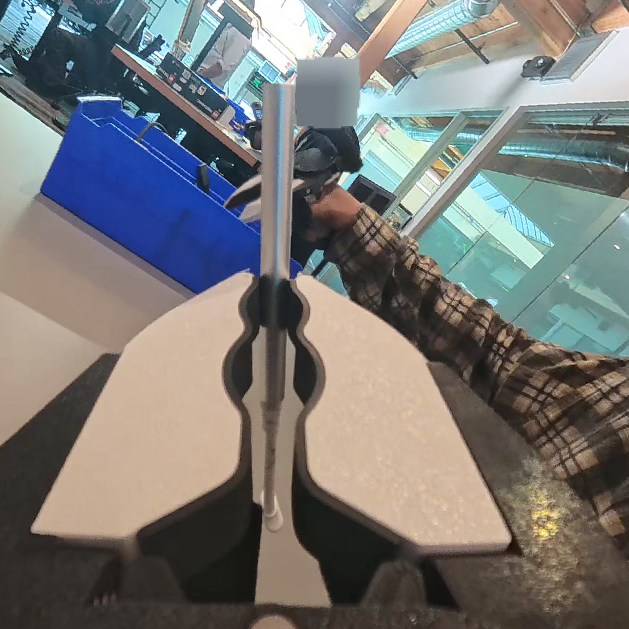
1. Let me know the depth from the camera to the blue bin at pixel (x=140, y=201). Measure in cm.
48.6 cm.
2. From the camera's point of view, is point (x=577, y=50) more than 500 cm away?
no
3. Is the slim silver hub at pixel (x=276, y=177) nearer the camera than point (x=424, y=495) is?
no
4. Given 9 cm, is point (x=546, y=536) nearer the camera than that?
yes
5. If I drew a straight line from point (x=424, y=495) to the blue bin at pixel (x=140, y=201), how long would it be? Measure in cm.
I'd say 48.2 cm.
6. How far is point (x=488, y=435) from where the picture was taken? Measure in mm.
Roughly 82 mm.
